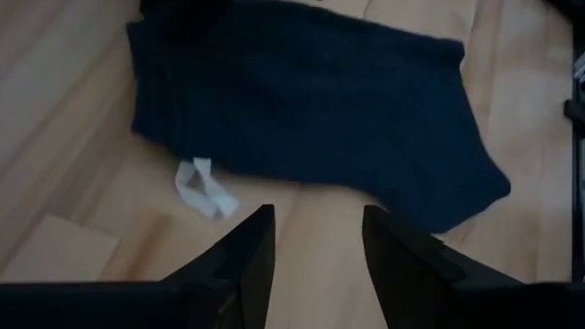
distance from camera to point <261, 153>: 9.3 inches
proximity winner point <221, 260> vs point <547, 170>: point <221, 260>
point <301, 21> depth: 11.1 inches
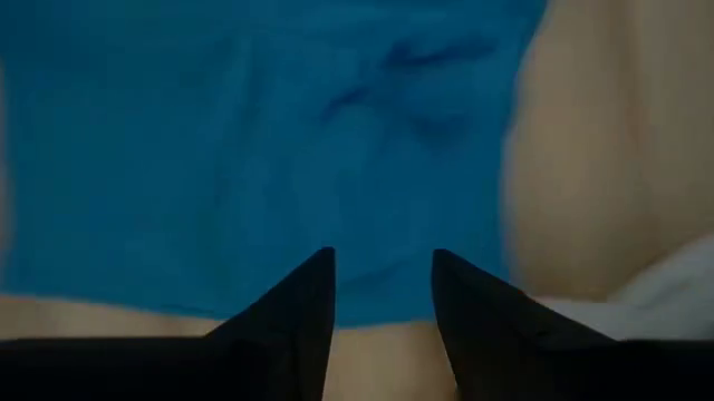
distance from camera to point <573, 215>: 8.0 inches
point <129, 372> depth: 1.4 inches
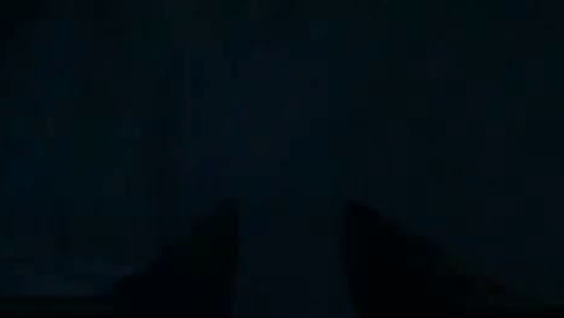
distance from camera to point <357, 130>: 5.2 inches
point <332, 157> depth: 5.2 inches
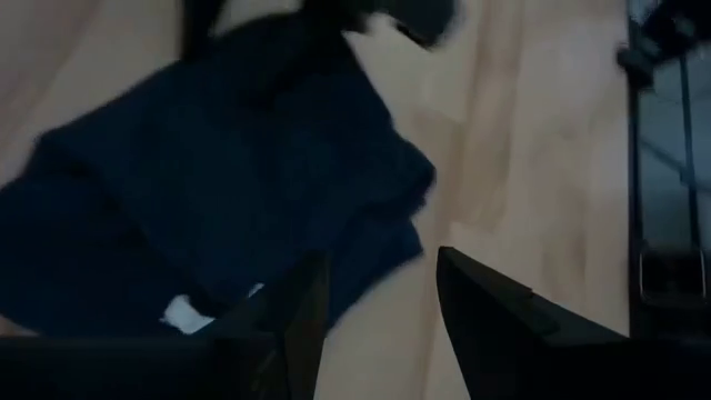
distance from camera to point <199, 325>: 6.8 inches
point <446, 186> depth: 10.4 inches
